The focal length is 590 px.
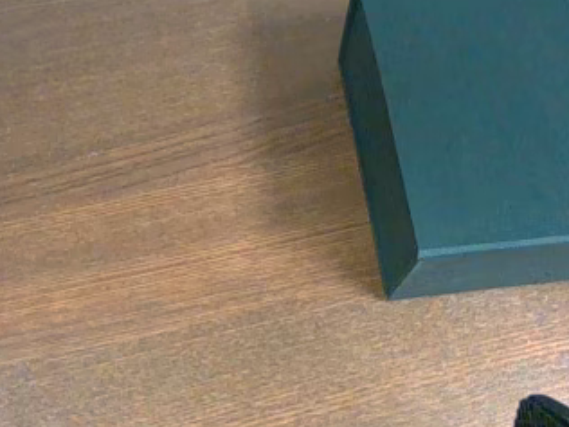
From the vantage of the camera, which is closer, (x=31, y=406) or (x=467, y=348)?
(x=31, y=406)

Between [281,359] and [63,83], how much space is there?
252 millimetres

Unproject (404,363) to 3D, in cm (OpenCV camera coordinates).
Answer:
(7.1, 8.9, 35.4)

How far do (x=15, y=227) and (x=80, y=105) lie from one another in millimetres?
100

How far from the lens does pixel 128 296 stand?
0.36m

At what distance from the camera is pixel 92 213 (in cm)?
38.0

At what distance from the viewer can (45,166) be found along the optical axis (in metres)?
0.39

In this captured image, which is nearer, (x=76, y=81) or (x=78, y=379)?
(x=78, y=379)

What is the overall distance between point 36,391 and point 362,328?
0.653ft

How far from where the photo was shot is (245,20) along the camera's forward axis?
0.45 meters

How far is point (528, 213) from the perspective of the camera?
0.30 m

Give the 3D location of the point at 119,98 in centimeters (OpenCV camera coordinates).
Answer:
(-11.9, -8.3, 41.6)

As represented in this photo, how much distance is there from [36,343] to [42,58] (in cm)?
21.4

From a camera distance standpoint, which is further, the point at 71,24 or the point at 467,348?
the point at 71,24

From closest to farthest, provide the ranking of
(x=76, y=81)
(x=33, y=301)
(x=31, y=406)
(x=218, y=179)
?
(x=31, y=406) → (x=33, y=301) → (x=218, y=179) → (x=76, y=81)

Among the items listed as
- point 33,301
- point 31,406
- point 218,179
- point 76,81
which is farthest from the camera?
point 76,81

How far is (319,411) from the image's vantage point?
340mm

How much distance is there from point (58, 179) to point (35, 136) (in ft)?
0.13

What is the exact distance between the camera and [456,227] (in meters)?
0.30

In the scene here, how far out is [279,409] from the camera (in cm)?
33.9

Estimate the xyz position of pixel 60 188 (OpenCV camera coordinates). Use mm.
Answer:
(-152, -17, 386)

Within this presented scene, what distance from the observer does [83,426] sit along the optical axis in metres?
0.33

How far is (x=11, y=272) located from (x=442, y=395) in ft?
0.91
